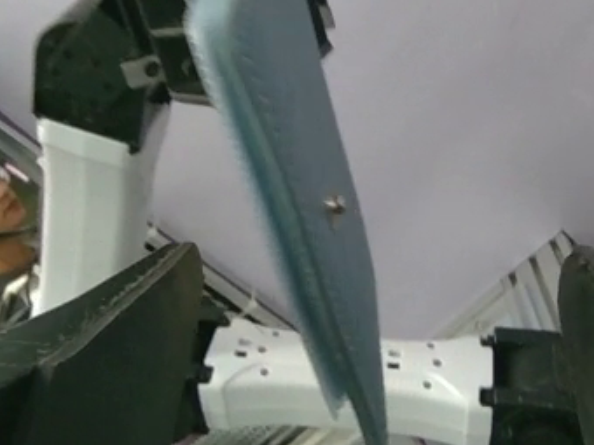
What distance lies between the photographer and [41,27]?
712 millimetres

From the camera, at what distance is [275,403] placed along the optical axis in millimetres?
514

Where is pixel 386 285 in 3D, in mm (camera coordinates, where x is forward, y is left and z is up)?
(852, -103, -70)

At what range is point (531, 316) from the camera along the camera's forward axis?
0.75 meters

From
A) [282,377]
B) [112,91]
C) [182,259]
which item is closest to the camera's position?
[182,259]

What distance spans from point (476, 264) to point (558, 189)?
0.12 meters

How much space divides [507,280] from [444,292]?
2.85 inches

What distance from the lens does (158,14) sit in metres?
0.27

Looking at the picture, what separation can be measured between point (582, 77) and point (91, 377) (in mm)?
697

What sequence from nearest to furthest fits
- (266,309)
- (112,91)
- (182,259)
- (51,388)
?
(51,388) < (182,259) < (112,91) < (266,309)

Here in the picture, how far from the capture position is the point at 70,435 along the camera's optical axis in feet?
0.32

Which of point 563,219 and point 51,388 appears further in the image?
point 563,219

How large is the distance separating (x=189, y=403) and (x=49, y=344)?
17.20 inches

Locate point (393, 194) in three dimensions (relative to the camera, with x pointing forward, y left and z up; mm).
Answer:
(792, -104, 30)

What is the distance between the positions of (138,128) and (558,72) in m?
0.47

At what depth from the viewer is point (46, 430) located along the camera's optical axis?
0.295 feet

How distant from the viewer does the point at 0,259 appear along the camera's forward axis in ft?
5.00

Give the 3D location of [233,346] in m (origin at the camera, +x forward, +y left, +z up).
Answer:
(0.529, 0.041, -0.083)

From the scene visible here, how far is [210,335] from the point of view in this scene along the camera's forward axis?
0.54 meters

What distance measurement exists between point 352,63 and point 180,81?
0.47 meters

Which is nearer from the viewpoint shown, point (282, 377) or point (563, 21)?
point (282, 377)

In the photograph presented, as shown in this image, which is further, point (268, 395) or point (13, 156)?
point (13, 156)

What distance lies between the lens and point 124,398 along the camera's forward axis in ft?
0.37
